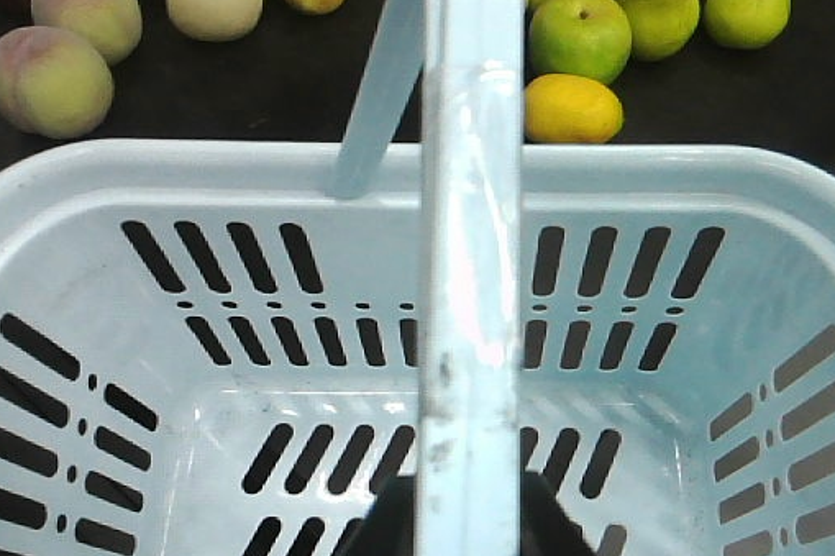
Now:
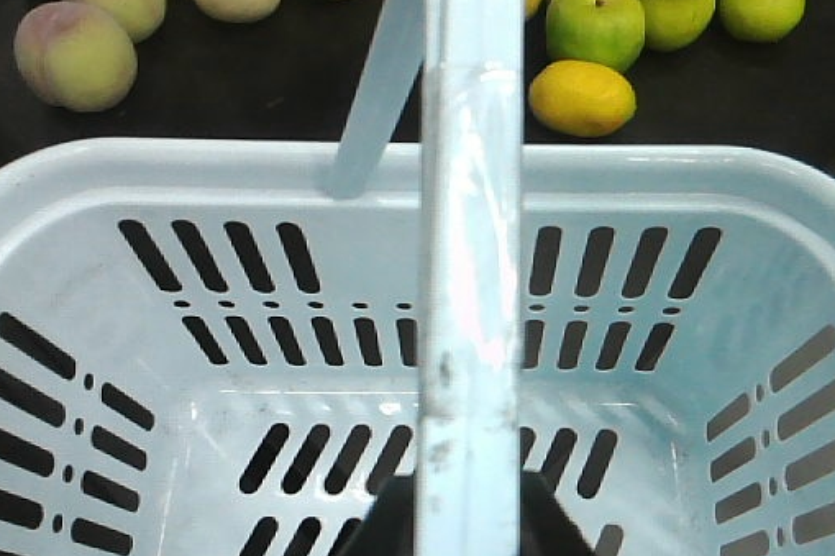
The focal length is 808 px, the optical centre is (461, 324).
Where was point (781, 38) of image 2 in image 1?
[768, 44]
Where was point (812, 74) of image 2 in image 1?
[799, 79]
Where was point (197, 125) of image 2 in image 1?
hidden
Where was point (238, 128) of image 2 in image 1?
hidden
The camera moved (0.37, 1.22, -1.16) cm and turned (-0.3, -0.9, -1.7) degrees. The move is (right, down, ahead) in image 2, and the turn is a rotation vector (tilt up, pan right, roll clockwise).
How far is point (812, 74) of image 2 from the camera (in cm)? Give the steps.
Match in image 1: (799, 79)
Lens distortion: small
With the camera's turn undone = (799, 79) rotated by (0.3, 0.9, 1.7) degrees = (822, 83)
Disparity in x = 822 - 812 = 10 px
Pixels from centre = 822 - 461 = 361 px
Depth = (focal length * move right - pixels from centre * move ahead) / disparity = (808 * 0.37 - 361 * (-1.16)) / 10 = (298.96 - (-418.76)) / 10 = 717.72 / 10 = 71.8 cm
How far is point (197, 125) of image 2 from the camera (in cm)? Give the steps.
Match in image 1: hidden, so can't triangulate
Depth ~ 62.2 cm
